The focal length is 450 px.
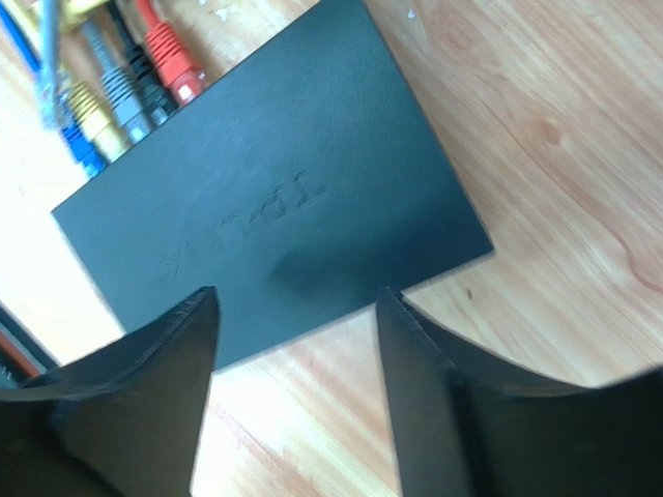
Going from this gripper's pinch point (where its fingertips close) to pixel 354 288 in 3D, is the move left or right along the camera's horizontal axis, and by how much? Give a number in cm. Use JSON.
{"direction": "right", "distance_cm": 2.1}

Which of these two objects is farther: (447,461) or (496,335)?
(496,335)

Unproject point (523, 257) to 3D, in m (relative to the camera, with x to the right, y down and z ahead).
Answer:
(0.072, 0.003, 0.174)

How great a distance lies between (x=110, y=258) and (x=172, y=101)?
0.073 meters

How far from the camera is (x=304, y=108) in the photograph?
0.498 ft

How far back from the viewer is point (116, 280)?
190 millimetres

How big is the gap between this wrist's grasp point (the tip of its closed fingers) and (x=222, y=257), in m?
0.043

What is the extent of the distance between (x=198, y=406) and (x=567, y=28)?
16.4 cm

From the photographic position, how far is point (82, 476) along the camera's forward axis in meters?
0.059

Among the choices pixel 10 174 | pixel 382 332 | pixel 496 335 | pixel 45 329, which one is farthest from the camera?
pixel 45 329

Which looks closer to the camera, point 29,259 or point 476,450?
point 476,450

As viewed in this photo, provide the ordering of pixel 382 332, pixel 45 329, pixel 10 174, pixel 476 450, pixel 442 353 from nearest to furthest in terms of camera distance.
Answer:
pixel 476 450 < pixel 442 353 < pixel 382 332 < pixel 10 174 < pixel 45 329

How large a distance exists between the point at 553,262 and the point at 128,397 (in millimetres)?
155

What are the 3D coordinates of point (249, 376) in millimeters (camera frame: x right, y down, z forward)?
(-41, 64, 220)

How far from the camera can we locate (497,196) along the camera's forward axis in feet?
0.557

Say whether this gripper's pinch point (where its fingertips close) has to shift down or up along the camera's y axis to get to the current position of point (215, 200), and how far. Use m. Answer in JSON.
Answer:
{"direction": "up", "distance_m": 0.035}

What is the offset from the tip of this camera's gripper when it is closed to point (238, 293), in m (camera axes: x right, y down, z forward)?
(-0.025, 0.002, 0.028)

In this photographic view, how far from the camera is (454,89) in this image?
16.3cm

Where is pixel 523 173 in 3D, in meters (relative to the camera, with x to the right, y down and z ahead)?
(0.069, -0.027, 0.166)

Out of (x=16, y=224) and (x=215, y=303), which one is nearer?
(x=215, y=303)

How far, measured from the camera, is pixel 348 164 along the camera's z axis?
0.505 feet

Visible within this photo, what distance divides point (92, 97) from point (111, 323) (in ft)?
0.390

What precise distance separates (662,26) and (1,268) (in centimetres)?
31.9

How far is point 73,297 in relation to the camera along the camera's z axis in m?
0.234

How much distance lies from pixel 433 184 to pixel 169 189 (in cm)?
10.0

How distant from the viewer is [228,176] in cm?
16.5

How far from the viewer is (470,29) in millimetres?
157
